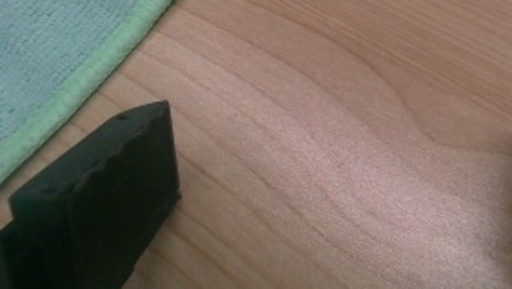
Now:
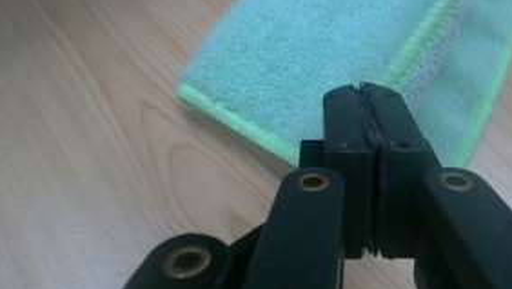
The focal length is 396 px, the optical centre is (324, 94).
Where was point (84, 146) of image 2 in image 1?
out of view
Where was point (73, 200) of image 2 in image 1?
out of view
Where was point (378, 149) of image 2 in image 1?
on the gripper
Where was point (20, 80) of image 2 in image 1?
out of view
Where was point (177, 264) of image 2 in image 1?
on the gripper
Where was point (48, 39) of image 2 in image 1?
out of view
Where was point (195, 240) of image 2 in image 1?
on the gripper
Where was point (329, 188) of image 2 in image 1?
on the gripper
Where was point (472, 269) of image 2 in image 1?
on the gripper
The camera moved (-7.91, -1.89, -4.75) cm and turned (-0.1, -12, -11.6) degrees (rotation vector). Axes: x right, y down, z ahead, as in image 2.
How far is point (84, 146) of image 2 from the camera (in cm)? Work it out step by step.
Same point in image 1: out of view, so can't triangulate
Depth ≈ 17.7 cm
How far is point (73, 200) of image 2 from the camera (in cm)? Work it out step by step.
Same point in image 1: out of view, so can't triangulate
Depth ≈ 16.5 cm
